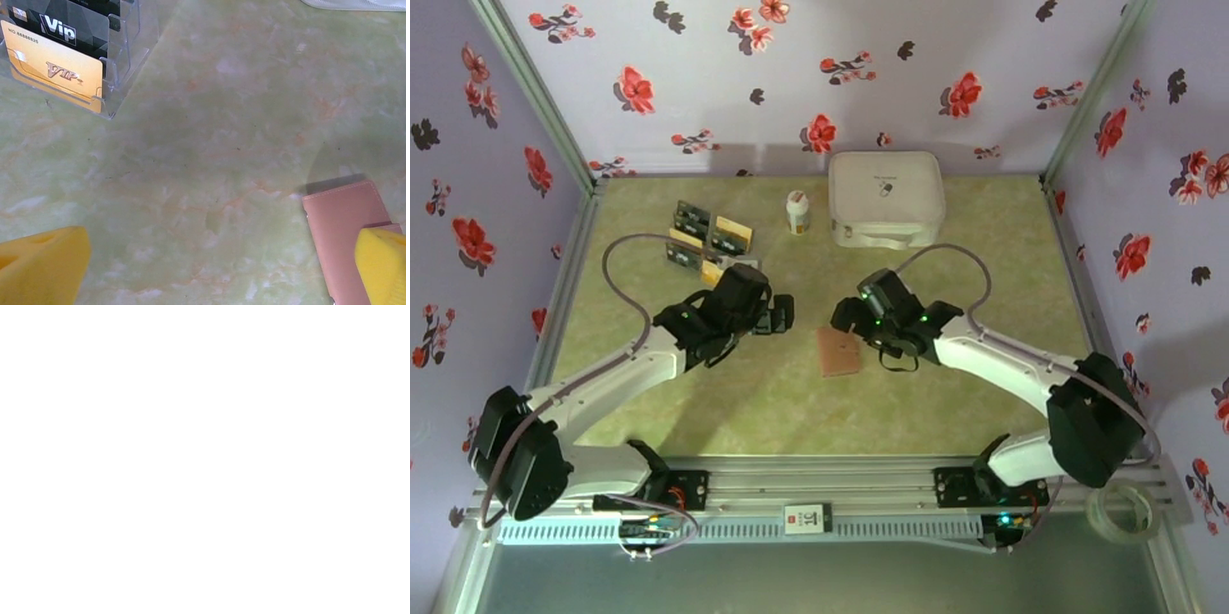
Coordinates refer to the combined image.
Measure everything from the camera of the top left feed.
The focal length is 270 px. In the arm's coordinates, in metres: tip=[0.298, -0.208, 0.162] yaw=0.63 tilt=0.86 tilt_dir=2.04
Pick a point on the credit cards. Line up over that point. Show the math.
Credit cards: pixel (58, 66)
Going straight down, the gripper lands at: (192, 229)
Offset right in the image ≈ -0.121 m
Offset up in the image ≈ 0.126 m
Image right, in the arm's axes = (cos(yaw), sin(yaw)) = (cos(0.63), sin(0.63)) = (0.808, 0.589)
Image up, in the arm's axes = (-sin(yaw), cos(yaw)) = (-0.589, 0.808)
Move = offset right · image right + offset up · image up = -0.121 · (0.808, 0.589) + 0.126 · (-0.589, 0.808) = (-0.172, 0.031) m
Goal = tip + move = (0.298, -0.208) + (-0.172, 0.031) = (0.126, -0.177) m
Distance to move = √((-0.172)² + 0.031²) = 0.175 m
Lined up already (within 0.02 m)? 0.175 ≥ 0.02, so no
